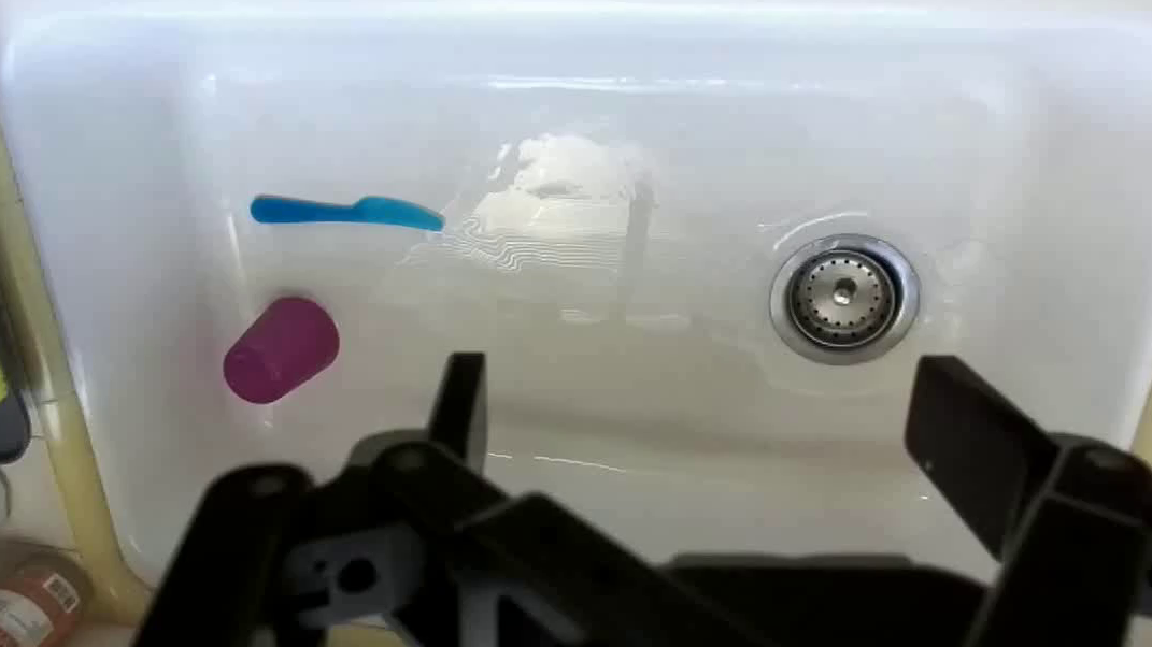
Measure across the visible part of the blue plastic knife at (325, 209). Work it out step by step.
Physical size ≈ 17.0 cm
Endpoints: (249, 206), (442, 216)
Size in pixels = √((442 - 249)² + (216 - 206)²) = 193 px
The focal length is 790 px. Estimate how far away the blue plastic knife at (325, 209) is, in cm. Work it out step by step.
Depth = focal length × physical size / size in pixels = 790 × 17.0 / 193 = 69.6 cm
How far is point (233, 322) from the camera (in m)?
0.73
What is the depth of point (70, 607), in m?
0.63
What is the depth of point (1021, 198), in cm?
54.1
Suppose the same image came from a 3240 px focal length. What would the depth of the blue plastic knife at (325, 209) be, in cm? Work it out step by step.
Depth = focal length × physical size / size in pixels = 3240 × 17.0 / 193 = 285.4 cm
